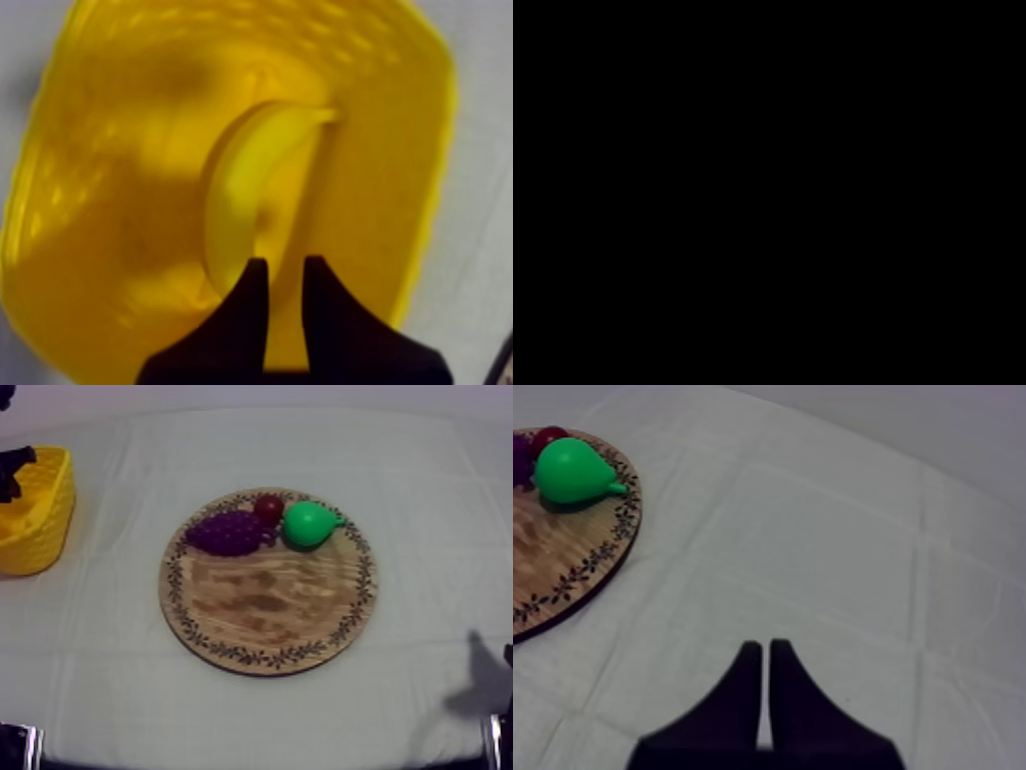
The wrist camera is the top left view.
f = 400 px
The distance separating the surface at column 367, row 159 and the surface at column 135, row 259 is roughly 16.6 cm.
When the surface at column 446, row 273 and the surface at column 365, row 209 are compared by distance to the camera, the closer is the surface at column 365, row 209.
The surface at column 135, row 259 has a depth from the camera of 26.2 cm.
